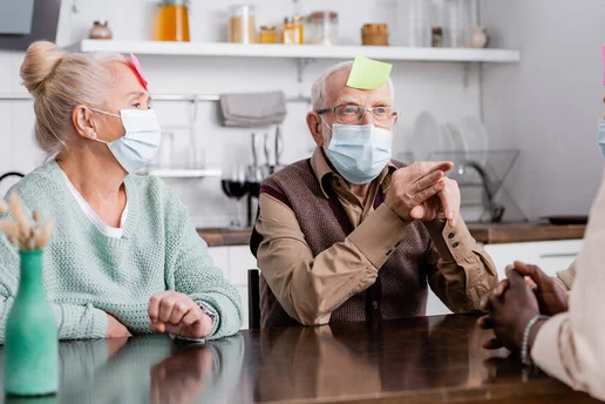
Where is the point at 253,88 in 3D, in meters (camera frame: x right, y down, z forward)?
(-0.22, -0.50, 4.20)

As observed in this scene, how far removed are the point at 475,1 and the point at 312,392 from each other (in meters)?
3.69

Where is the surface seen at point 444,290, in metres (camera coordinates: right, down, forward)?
(0.34, 0.21, 2.22)

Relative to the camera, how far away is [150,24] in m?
4.06

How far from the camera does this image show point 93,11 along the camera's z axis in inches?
158

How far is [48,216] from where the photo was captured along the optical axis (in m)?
1.94

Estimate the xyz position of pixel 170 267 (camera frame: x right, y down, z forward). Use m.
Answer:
(-0.29, 0.14, 2.05)

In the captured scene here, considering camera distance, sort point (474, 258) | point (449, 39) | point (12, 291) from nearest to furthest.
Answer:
1. point (12, 291)
2. point (474, 258)
3. point (449, 39)

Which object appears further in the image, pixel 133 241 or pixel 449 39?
pixel 449 39

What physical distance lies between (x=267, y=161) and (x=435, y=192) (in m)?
2.11

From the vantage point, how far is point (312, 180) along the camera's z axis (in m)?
2.29

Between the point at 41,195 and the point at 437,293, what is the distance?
3.10ft

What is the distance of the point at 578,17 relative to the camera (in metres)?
3.95

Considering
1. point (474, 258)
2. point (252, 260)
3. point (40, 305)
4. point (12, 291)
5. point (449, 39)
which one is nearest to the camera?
point (40, 305)

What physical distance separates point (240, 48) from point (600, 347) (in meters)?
2.93

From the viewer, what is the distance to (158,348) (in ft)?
5.53

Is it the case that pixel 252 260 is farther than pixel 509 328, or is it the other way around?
pixel 252 260

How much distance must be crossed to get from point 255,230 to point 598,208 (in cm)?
119

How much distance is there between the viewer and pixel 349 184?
230 centimetres

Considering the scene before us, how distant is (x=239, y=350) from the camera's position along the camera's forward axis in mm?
1648

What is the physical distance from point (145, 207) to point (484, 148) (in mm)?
2570

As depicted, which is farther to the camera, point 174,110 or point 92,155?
point 174,110

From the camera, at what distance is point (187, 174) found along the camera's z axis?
12.8 feet
